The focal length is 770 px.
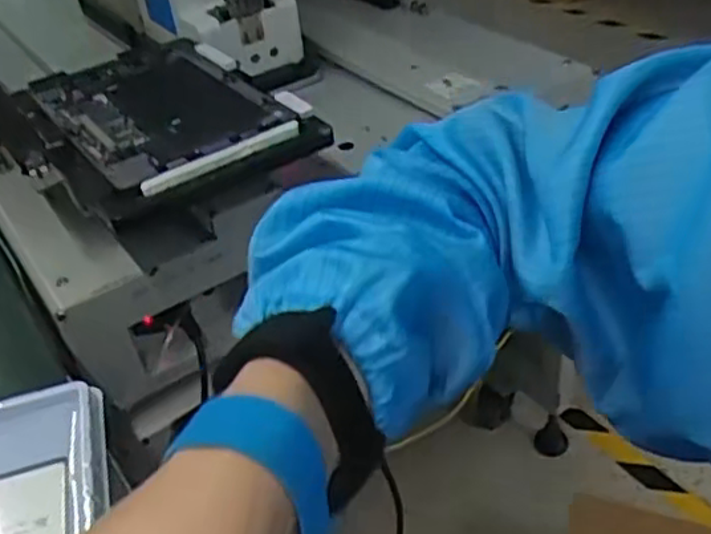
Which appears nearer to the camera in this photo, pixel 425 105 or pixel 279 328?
pixel 279 328

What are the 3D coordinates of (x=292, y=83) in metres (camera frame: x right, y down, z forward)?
(-0.082, -0.239, 0.999)

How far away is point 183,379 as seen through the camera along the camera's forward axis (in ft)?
2.47

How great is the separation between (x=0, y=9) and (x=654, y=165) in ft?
4.64

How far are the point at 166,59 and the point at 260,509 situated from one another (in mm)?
743

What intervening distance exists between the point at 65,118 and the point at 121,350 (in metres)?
0.24

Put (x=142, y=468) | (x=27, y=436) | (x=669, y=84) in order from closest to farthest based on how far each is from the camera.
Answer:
(x=669, y=84), (x=27, y=436), (x=142, y=468)

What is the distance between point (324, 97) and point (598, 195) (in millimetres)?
683

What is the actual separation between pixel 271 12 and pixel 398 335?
0.78 m

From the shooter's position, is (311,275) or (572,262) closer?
(311,275)

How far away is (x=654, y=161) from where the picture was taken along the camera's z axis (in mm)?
279

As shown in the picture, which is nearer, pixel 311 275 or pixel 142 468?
pixel 311 275

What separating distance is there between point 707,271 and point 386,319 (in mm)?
114

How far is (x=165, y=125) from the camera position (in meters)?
0.72

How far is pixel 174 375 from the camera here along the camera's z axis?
2.474 ft

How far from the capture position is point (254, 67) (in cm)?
97.0

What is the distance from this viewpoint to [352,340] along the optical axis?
10.02 inches

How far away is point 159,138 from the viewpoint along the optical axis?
69.5 cm

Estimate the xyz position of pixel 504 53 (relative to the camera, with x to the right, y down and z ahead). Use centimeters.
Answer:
(20.1, -28.6, 102.2)

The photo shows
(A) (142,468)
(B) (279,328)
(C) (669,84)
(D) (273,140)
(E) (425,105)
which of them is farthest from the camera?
(E) (425,105)

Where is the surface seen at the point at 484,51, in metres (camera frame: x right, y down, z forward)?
(0.176, -0.293, 1.032)

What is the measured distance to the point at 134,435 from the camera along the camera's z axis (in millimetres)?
744

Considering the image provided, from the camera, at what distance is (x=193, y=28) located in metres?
0.94
